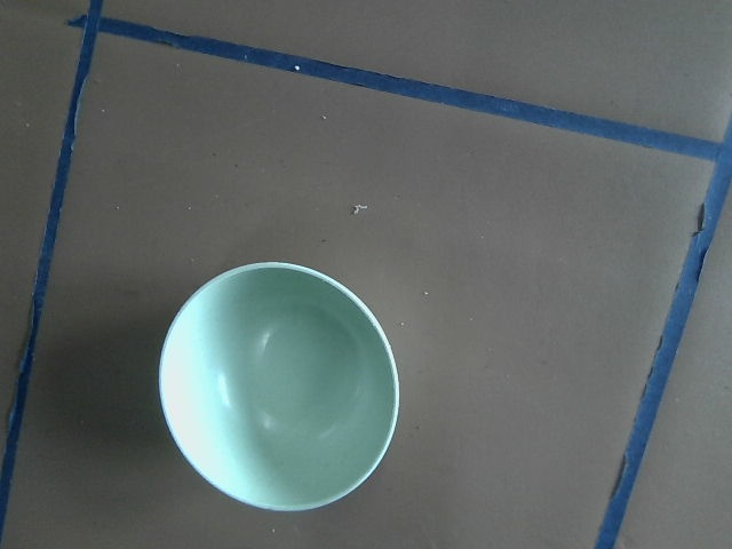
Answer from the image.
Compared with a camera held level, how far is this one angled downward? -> 78 degrees.
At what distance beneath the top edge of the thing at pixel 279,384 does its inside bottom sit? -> 42 mm.
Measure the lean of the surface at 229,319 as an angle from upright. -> 34 degrees.
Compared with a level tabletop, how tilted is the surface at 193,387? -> 57 degrees.
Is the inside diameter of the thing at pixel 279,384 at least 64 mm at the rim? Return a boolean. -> True
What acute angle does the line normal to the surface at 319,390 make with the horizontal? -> 88 degrees.
